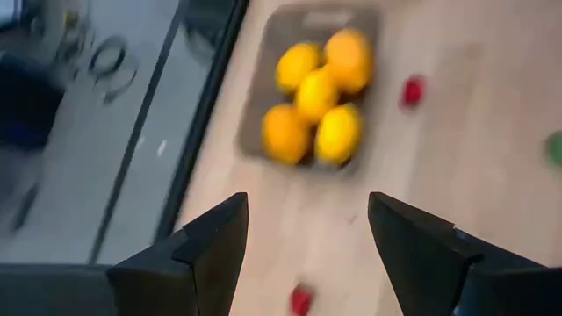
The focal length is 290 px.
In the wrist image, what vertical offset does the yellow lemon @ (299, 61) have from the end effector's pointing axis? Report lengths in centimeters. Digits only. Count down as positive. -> -5.1
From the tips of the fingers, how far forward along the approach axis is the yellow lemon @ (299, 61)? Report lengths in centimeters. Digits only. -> 28.2
